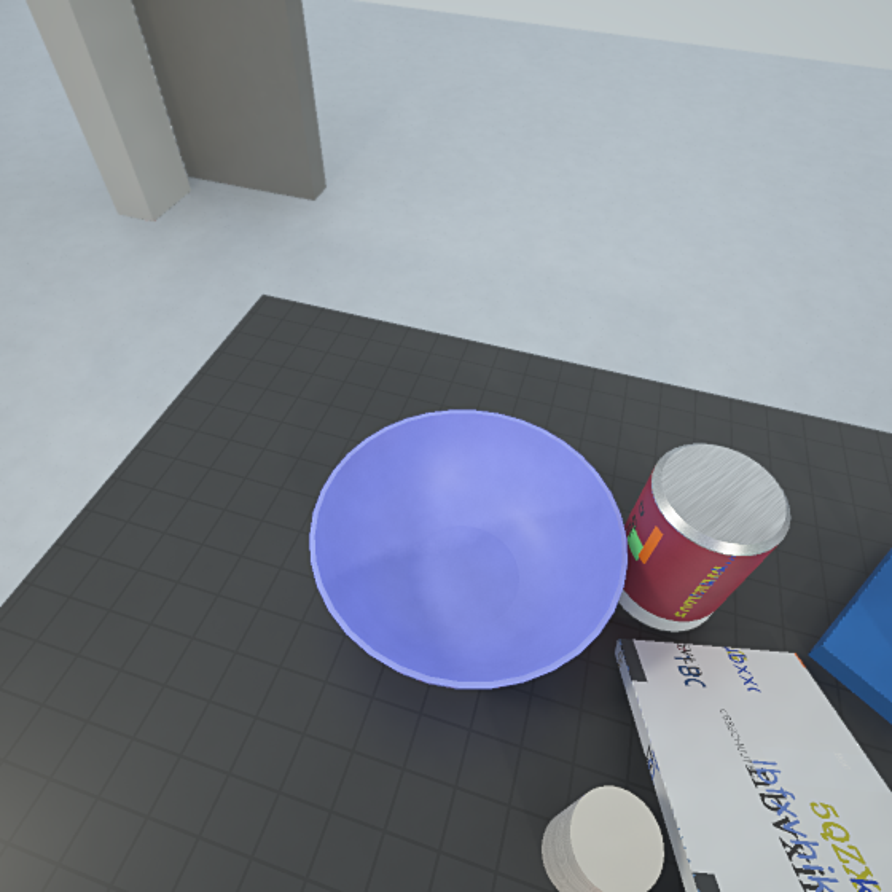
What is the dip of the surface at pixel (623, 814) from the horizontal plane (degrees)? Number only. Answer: 0
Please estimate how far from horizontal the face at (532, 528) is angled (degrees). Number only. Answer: 39
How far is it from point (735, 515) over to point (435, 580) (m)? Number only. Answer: 0.189
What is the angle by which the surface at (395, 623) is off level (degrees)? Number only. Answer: 39
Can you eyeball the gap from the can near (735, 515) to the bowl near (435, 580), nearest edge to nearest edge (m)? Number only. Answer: 0.005
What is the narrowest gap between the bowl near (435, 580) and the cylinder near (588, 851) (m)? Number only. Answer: 0.053
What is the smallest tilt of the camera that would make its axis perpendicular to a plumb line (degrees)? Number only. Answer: 51
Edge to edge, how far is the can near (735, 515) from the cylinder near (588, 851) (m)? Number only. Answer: 0.117
